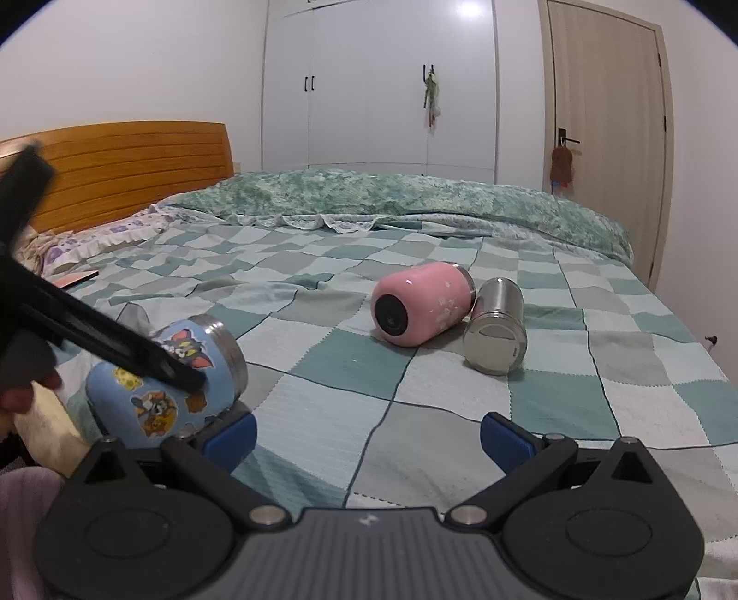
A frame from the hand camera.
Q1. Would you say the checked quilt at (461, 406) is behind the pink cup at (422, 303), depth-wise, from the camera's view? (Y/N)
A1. N

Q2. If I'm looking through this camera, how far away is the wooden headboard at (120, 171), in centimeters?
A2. 122.6 centimeters

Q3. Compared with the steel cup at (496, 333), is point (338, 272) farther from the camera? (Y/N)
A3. Y

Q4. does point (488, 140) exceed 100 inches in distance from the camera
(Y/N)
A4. N

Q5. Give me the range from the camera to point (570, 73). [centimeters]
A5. 137.8 centimeters

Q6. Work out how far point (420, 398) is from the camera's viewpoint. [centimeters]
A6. 28.4 centimeters

